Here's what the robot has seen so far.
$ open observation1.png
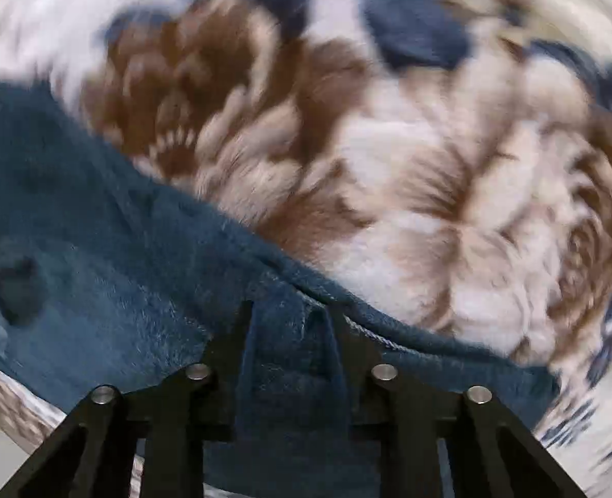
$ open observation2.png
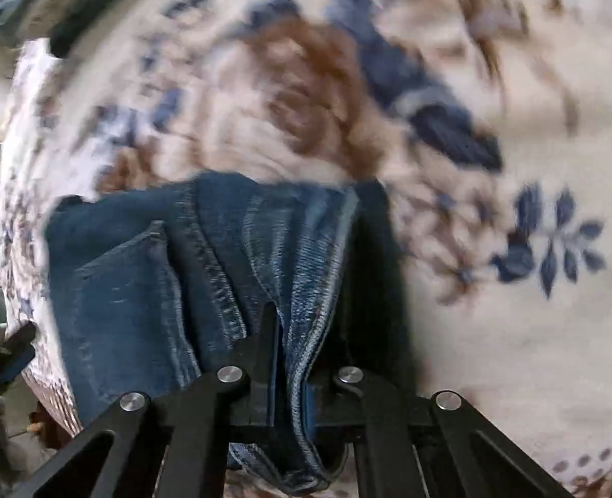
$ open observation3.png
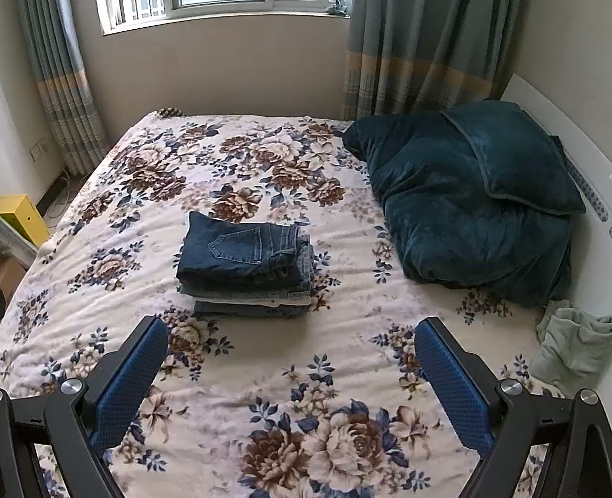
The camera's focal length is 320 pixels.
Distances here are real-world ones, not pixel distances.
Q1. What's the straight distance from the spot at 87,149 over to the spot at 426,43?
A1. roughly 216.0 cm

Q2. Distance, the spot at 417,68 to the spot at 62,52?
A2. roughly 200.0 cm

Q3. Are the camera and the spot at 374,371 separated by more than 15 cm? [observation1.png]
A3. no

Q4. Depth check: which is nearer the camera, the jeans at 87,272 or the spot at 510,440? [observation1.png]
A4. the spot at 510,440

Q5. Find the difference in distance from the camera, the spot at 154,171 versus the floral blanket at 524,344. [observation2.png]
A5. roughly 12.8 cm

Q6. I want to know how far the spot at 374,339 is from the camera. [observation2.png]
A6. roughly 15.6 cm

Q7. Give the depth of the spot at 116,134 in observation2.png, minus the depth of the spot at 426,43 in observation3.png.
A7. -91.8 cm

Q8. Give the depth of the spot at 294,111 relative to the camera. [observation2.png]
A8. roughly 19.5 cm

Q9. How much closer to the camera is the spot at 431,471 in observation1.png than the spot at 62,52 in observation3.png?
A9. 109.6 cm

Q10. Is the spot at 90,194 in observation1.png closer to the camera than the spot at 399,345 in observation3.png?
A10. yes

